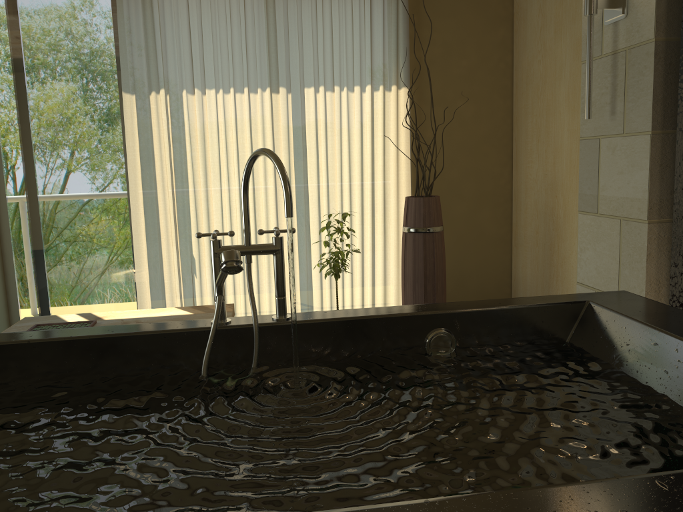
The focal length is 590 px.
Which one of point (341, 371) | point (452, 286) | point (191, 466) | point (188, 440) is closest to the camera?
point (191, 466)

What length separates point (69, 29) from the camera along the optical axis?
3589 mm

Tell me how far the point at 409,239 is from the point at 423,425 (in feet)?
6.45

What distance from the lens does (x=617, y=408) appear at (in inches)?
48.9

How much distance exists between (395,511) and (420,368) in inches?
31.9

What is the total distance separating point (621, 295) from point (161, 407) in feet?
4.32

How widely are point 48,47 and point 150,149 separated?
89cm

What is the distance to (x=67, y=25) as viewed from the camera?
11.8ft

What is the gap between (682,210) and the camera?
193 centimetres

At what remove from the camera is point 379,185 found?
12.4ft

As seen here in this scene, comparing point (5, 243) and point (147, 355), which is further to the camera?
point (5, 243)

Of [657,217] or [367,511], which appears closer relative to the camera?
[367,511]

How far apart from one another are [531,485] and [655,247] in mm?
1448

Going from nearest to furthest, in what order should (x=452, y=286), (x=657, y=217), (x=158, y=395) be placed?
(x=158, y=395), (x=657, y=217), (x=452, y=286)

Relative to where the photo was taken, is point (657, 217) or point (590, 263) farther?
point (590, 263)

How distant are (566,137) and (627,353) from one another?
6.65 ft

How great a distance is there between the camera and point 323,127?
369 centimetres

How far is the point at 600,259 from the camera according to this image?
7.82 feet

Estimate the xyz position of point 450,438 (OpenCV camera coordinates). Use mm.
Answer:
(208, 364, 1125)

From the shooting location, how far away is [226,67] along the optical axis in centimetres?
354

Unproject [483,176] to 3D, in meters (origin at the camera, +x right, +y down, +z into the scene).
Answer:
(0.94, -0.47, 3.90)

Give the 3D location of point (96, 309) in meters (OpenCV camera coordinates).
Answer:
(-1.59, 0.41, 3.84)

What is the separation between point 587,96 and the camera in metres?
2.22
